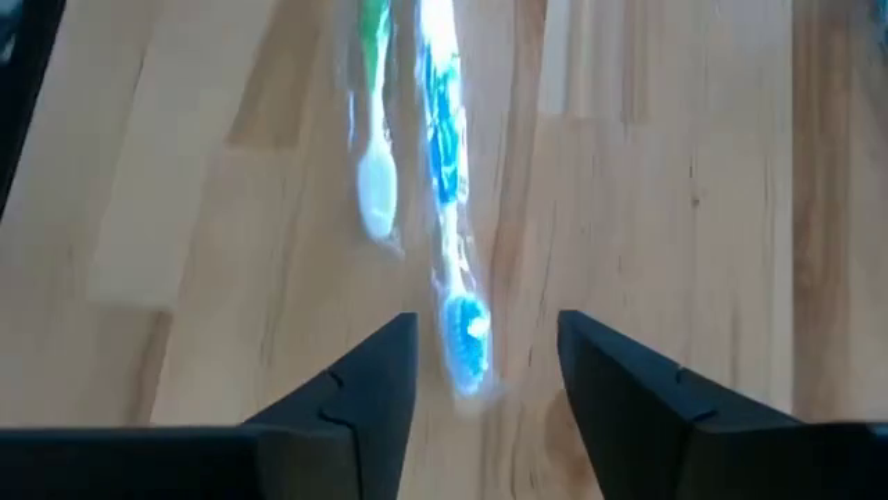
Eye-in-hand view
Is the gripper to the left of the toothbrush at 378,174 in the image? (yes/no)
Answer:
No.
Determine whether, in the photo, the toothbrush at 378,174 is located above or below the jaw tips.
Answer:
Above.
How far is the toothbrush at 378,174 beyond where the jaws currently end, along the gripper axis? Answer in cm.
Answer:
About 6.6 centimetres.
